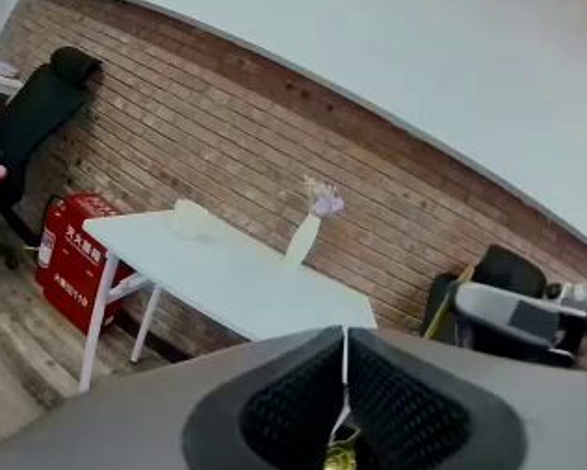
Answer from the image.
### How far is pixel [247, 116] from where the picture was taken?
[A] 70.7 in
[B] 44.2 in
[B] 44.2 in

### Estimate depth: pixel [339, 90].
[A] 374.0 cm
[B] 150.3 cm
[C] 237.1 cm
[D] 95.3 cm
[D] 95.3 cm

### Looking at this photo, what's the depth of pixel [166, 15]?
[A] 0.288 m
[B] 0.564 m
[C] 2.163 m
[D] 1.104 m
[D] 1.104 m

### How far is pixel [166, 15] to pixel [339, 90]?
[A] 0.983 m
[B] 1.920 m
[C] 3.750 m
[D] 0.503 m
[A] 0.983 m

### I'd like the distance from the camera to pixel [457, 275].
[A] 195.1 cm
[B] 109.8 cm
[B] 109.8 cm

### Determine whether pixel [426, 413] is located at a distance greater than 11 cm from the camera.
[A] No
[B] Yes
[A] No

